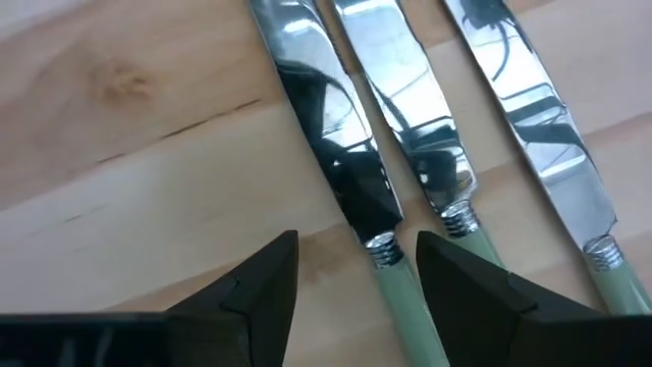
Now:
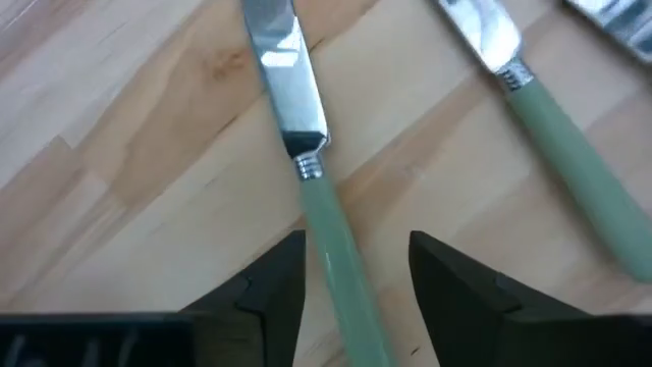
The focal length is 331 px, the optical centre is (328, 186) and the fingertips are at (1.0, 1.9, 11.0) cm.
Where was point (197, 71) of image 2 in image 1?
[80, 80]
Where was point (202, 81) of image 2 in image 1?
[85, 94]
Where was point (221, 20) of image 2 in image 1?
[132, 27]
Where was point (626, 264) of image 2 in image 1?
out of view
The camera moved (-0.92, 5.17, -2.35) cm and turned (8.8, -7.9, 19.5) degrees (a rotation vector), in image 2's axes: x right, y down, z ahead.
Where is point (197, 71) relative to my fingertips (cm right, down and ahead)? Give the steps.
Match in image 1: (80, 80)
Lens distortion: small
Corrected for the turn = (80, 80) rotated by (-8.8, 7.9, -19.5) degrees = (137, 211)
Parallax in y = 211 - 71 = 140 px
Pixels from centre = 211 - 186 = 25 px
Depth = (focal length * move down - pixels from centre * move ahead) / parallax = (331 * 5.17 - 25 * (-2.35)) / 140 = (1711.27 - (-58.75)) / 140 = 1770.02 / 140 = 12.6 cm
Right of the camera = (x - centre x) * depth / focal length = (197 - 328) * 12.6 / 331 = -5.0 cm
Down from the camera = (y - centre y) * depth / focal length = (71 - 186) * 12.6 / 331 = -4.4 cm
Offset = (right, down, depth) - fingertips = (-5.0, -4.4, 12.6) - (1.0, 1.9, 11.0) = (-6.0, -6.3, 1.6) cm
Between the fingers? no
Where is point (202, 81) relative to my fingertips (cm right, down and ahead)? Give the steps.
Match in image 1: (85, 94)
Lens distortion: small
Corrected for the turn = (85, 94) rotated by (-8.8, 7.9, -19.5) degrees = (144, 221)
Parallax in y = 221 - 81 = 140 px
Pixels from centre = 221 - 186 = 35 px
Depth = (focal length * move down - pixels from centre * move ahead) / parallax = (331 * 5.17 - 35 * (-2.35)) / 140 = (1711.27 - (-82.25)) / 140 = 1793.52 / 140 = 12.8 cm
Right of the camera = (x - centre x) * depth / focal length = (202 - 328) * 12.8 / 331 = -4.9 cm
Down from the camera = (y - centre y) * depth / focal length = (81 - 186) * 12.8 / 331 = -4.1 cm
Offset = (right, down, depth) - fingertips = (-4.9, -4.1, 12.8) - (1.0, 1.9, 11.0) = (-5.9, -6.0, 1.8) cm
Between the fingers? no
